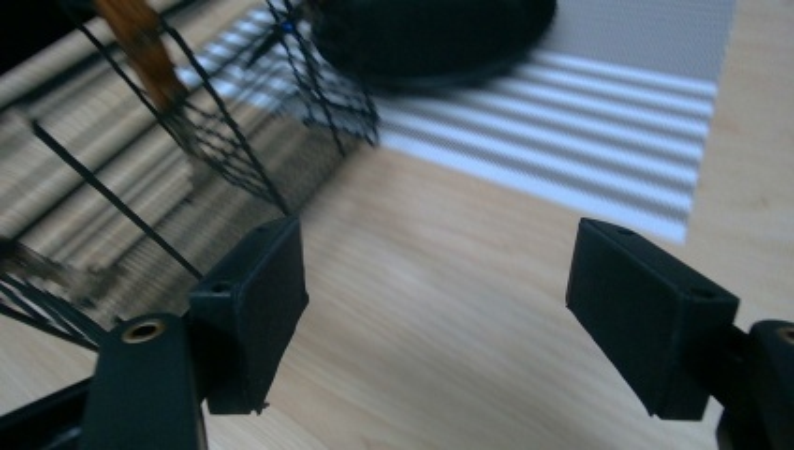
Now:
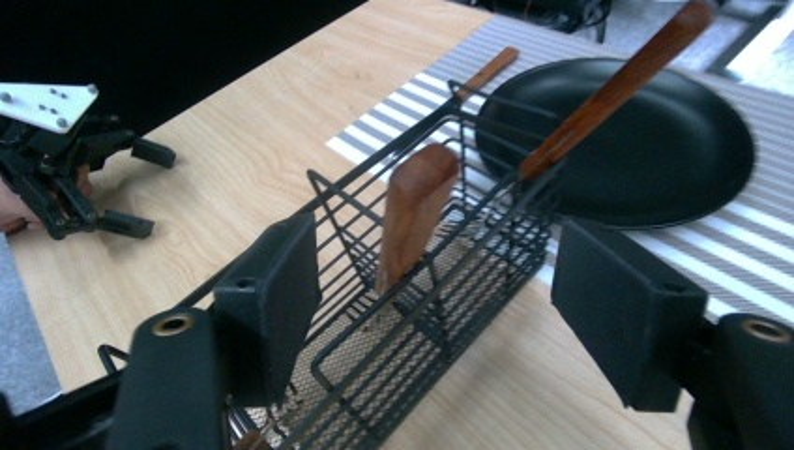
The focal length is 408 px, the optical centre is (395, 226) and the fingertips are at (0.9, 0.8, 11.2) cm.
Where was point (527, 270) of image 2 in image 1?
[359, 135]
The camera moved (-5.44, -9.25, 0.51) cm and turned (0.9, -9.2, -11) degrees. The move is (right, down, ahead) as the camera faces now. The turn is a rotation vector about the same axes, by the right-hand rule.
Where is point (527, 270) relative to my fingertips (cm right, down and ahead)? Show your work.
In image 1: (359, 135)
Lens distortion: small
Without the rotation = (359, 135) rotated by (-0.9, 9.2, 11) degrees = (442, 143)
Disparity in y = 143 − 270 = -127 px
Pixels from centre = 143 − 226 = -83 px
Depth = (focal length × move down − pixels from centre × move ahead) ÷ disparity = (408 × (-9.25) − (-83) × 0.51) ÷ (-127) = (-3774 − (-42.33)) ÷ (-127) = -3731.67 ÷ (-127) = 29.4 cm
Right of the camera = (x − centre x) × depth ÷ focal length = (527 − 395) × 29.4 ÷ 408 = 9.5 cm
Down from the camera = (y − centre y) × depth ÷ focal length = (270 − 226) × 29.4 ÷ 408 = 3.2 cm
From the fingertips = (right, down, depth) − fingertips = (9.5, 3.2, 29.4) − (0.9, 0.8, 11.2) = (8.6, 2.4, 18.2) cm
Between the fingers? no
